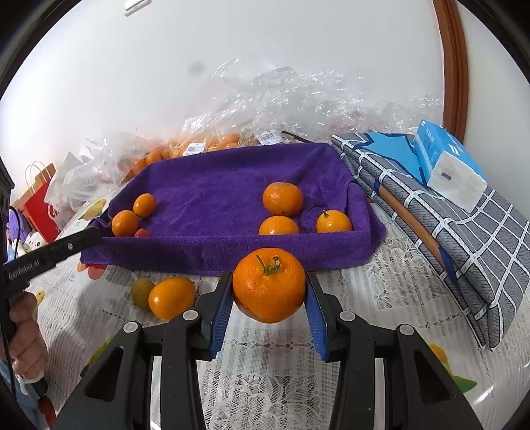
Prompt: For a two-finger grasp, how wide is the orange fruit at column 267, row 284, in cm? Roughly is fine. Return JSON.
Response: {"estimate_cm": 4}

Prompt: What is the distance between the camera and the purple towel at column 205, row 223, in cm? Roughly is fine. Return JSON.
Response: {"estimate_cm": 23}

